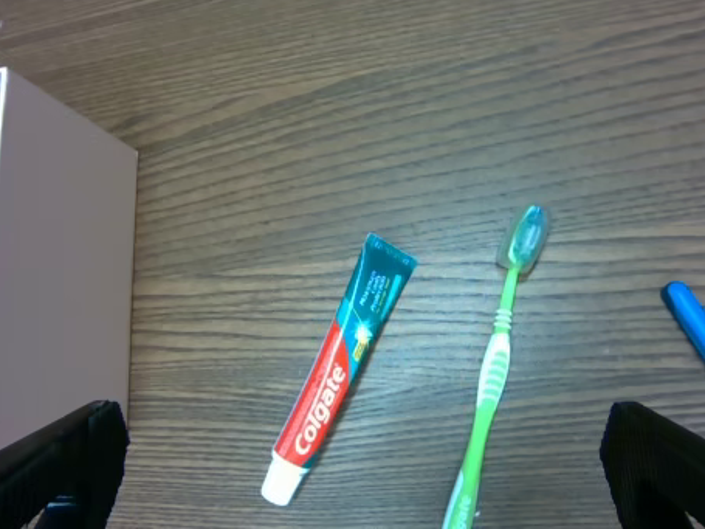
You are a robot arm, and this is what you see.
The distance from the camera to the toothpaste comes out to 27.1 centimetres.
Along its longest axis, the toothpaste measures 14.4 centimetres.
The estimated width of the toothpaste is 2.2 centimetres.
From the viewpoint of this photo, the green toothbrush is 25.3 centimetres away.
